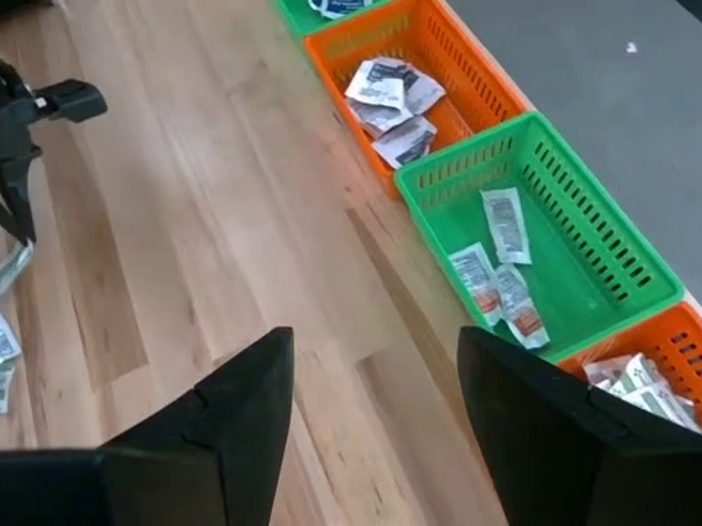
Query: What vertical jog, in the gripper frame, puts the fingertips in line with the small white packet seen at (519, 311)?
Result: For the arm to point straight at the small white packet seen at (519, 311), its up/down shift in gripper coordinates is 8 centimetres down.
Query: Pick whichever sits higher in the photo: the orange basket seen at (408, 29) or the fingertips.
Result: In the photo, the orange basket seen at (408, 29) appears higher than the fingertips.
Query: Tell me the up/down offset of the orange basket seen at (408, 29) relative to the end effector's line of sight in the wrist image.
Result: Looks like 10 centimetres up.
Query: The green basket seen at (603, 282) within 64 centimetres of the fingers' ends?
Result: Yes
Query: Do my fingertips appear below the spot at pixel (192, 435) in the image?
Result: No.
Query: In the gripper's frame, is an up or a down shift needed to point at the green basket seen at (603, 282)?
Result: In the gripper's own frame, the vertical direction toward the green basket seen at (603, 282) is down.
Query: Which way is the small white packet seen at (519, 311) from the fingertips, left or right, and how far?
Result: 11 centimetres to the right, roughly.
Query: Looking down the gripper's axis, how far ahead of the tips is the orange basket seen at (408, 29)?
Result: The orange basket seen at (408, 29) is 35 centimetres ahead.
